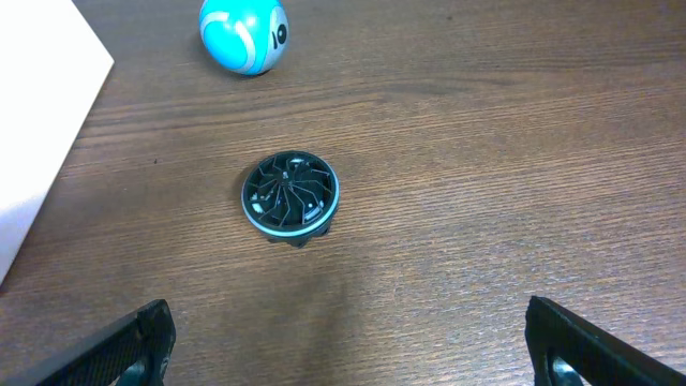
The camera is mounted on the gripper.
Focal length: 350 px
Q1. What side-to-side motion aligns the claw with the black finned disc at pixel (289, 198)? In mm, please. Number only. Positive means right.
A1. -27

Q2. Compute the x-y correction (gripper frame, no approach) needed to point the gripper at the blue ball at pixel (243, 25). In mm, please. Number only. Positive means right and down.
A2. -62, -76

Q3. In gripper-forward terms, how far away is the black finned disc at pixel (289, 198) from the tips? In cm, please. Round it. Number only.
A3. 9

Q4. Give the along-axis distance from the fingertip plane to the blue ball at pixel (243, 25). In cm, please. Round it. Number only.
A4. 17

